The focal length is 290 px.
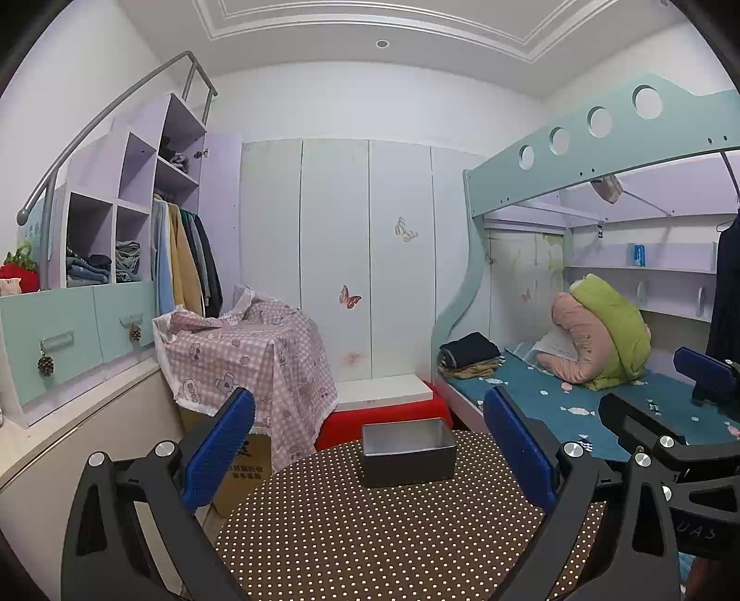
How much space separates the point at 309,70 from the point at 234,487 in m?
2.387

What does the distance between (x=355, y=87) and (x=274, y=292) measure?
144.3cm

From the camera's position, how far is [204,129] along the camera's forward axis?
1204 mm

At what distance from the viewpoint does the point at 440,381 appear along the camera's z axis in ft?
5.310

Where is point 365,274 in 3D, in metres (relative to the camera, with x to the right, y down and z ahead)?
(-0.030, -0.200, 1.624)

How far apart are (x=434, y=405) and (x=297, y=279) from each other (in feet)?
3.311

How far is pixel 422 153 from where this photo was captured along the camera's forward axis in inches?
62.66

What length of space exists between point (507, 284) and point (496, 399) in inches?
74.40

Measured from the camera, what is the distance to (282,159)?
1.457m

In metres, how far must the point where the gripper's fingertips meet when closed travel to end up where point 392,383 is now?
1.511

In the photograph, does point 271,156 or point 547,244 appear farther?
point 547,244

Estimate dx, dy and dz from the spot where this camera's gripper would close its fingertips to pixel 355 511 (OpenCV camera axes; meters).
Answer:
(-0.021, 0.246, 0.196)

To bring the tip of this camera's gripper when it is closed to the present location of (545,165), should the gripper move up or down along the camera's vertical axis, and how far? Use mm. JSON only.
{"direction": "up", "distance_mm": 634}

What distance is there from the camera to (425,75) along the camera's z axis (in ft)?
5.025

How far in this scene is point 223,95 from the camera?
1316 mm

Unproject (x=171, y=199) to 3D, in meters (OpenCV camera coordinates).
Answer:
(-1.121, -0.616, 1.236)

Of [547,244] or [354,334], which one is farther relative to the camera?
[547,244]

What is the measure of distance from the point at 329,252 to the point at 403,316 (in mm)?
566

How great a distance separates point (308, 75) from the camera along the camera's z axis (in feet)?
4.605

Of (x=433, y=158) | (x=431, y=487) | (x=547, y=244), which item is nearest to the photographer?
(x=431, y=487)

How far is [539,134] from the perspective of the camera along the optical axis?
888 mm

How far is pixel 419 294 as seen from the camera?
1.687 meters

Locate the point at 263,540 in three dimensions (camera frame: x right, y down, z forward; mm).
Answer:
(-137, 295, 257)

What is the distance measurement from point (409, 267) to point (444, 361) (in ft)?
1.897

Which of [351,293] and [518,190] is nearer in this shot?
[518,190]

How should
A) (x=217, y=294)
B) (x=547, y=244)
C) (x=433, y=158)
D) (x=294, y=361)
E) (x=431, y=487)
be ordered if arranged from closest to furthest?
(x=431, y=487), (x=294, y=361), (x=217, y=294), (x=433, y=158), (x=547, y=244)

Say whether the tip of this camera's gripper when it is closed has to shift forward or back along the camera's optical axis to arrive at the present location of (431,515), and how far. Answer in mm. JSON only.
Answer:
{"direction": "forward", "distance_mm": 178}
